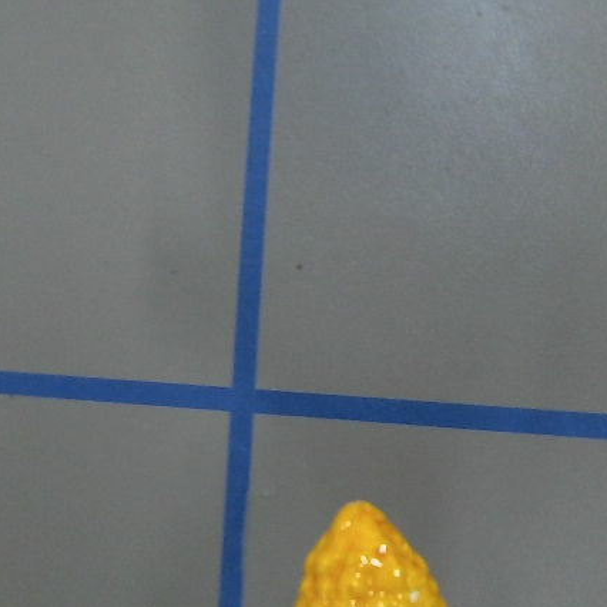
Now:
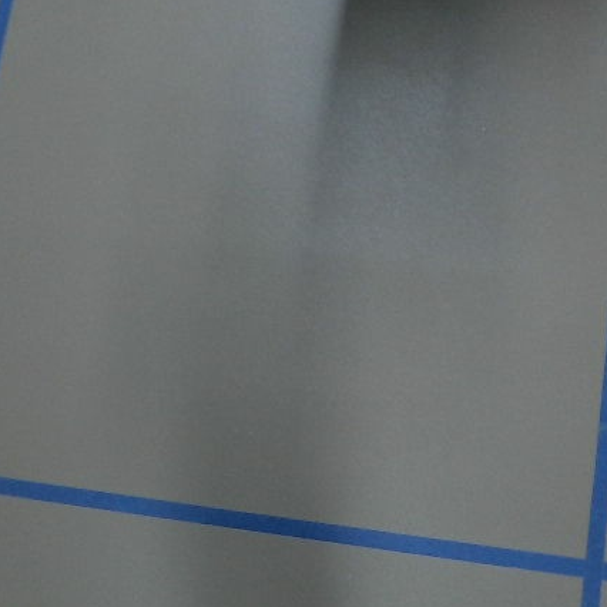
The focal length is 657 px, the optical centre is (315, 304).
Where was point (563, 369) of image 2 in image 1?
out of view
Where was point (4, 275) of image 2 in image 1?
[351, 115]
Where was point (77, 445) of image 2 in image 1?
[489, 345]
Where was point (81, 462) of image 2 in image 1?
[498, 368]
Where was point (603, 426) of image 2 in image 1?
out of view
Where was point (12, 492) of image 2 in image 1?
[400, 418]
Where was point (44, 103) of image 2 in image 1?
out of view
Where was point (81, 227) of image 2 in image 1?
[456, 36]
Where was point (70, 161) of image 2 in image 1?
out of view
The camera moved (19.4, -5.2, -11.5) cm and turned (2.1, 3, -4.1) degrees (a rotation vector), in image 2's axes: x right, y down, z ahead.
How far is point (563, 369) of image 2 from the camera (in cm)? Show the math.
Same point in image 1: out of view, so can't triangulate
Depth ≈ 37.6 cm
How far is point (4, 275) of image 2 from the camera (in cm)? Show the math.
Same point in image 1: (351, 115)
Lens distortion: small
Without the rotation = (351, 115) rotated by (-2.1, -3, 4.1) degrees = (329, 143)
Shift in x = 329 − 4 = 325 px
Pixels from centre = 329 − 315 = 14 px
Depth = (focal length × move right − pixels from centre × move ahead) / shift = (657 × 19.4 − 14 × (-11.5)) / 325 = (12745.8 − (-161)) / 325 = 12906.8 / 325 = 39.7 cm
